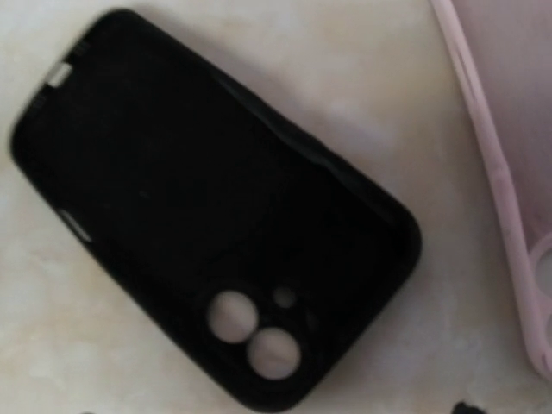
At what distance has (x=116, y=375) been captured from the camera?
0.483 ft

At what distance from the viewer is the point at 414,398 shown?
12.4 cm

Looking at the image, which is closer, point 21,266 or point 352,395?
point 352,395

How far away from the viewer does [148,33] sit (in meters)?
0.156

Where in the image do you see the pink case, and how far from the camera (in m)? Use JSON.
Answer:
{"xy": [517, 96], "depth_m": 0.126}

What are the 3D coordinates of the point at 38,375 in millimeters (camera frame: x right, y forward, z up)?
(-92, 155, -66)

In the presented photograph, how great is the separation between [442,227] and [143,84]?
11.4 centimetres

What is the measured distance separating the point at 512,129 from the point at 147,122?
0.400ft

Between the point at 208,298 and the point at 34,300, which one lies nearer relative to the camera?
the point at 208,298

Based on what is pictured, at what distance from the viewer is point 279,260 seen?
0.133 meters

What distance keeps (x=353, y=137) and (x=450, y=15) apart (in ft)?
0.180

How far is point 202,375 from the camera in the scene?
140 mm

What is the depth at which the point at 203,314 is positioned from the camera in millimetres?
139

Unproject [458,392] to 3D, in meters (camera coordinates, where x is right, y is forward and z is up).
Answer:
(0.056, 0.121, -0.056)

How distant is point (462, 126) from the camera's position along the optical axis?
5.20 inches

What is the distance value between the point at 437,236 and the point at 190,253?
7.8 centimetres

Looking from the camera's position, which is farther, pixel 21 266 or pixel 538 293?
pixel 21 266

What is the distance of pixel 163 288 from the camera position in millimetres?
143
